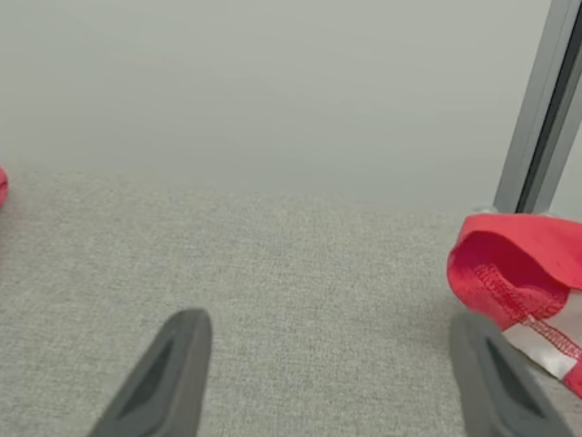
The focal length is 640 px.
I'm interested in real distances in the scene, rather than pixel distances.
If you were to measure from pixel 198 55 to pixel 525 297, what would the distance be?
510 millimetres

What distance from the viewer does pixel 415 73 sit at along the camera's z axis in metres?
0.664

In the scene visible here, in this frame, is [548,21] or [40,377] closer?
[40,377]

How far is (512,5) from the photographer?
63.0 cm

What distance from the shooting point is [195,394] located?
0.090m

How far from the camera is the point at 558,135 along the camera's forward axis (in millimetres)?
691

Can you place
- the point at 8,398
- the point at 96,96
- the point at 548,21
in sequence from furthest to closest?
the point at 96,96 > the point at 548,21 > the point at 8,398

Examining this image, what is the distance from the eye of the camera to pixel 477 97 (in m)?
0.670

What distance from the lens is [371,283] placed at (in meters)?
0.313

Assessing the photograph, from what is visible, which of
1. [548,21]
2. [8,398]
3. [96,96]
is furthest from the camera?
[96,96]

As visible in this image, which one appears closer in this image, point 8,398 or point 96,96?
point 8,398

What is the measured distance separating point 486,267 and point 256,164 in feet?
1.630

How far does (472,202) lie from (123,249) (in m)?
0.491

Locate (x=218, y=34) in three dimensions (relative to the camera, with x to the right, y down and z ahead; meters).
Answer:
(-0.071, -0.180, 0.664)

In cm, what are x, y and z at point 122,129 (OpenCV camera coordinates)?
(-17.9, -9.3, 71.4)

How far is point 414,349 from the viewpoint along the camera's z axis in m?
0.264

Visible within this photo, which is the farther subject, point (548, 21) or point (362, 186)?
point (362, 186)

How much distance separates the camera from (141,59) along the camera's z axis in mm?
681

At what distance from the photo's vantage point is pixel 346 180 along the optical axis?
2.357 feet

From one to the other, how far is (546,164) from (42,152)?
0.558 metres

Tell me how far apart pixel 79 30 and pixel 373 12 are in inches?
11.50

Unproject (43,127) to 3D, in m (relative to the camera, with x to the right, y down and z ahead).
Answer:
(-0.264, -0.094, 0.720)

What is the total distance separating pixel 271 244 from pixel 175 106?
39.4 cm
